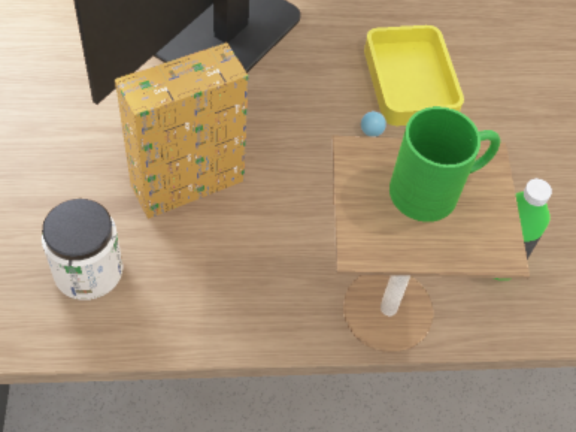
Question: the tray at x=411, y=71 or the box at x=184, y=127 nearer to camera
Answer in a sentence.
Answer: Checking the tray at x=411, y=71 against the box at x=184, y=127, the one with less depth is the box.

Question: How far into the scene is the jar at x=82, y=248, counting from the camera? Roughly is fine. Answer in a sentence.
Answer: The z-distance from the camera to the jar at x=82, y=248 is 986 millimetres.

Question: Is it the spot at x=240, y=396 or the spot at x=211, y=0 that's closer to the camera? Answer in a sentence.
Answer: Of the spot at x=240, y=396 and the spot at x=211, y=0, the shallower in depth is the spot at x=211, y=0.

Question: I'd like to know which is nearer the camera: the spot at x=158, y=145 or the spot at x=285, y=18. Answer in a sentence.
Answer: Of the spot at x=158, y=145 and the spot at x=285, y=18, the shallower in depth is the spot at x=158, y=145.

